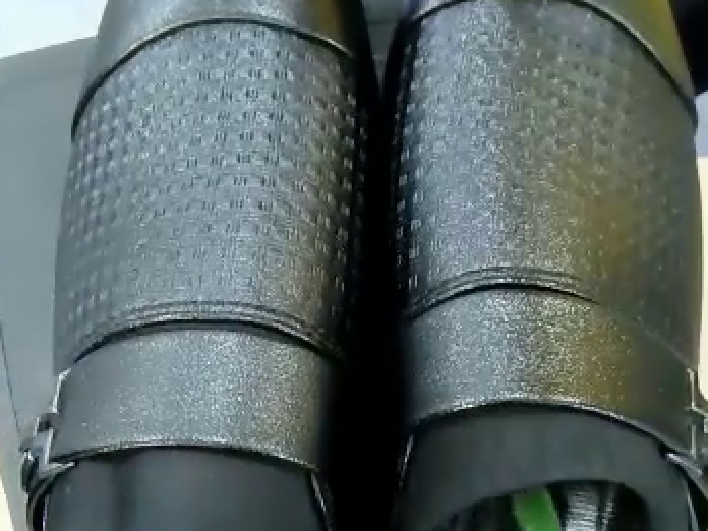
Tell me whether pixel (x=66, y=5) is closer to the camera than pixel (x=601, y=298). No
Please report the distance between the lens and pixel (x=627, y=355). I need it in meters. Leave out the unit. 0.104
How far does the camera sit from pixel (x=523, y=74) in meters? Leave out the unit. 0.120
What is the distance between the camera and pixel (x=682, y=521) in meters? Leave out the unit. 0.101
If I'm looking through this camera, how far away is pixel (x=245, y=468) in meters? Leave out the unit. 0.099
